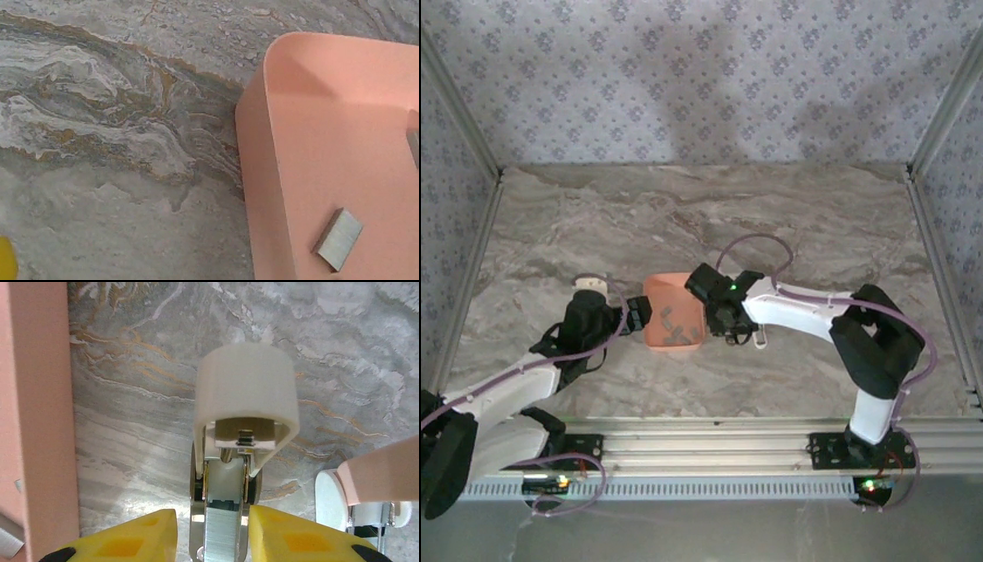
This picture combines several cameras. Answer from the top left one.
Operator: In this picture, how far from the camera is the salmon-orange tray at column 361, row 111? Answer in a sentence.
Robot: The salmon-orange tray at column 361, row 111 has a depth from the camera of 22.4 cm.
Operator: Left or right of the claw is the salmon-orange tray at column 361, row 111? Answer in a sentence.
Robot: To reach the salmon-orange tray at column 361, row 111, the hand has to go right.
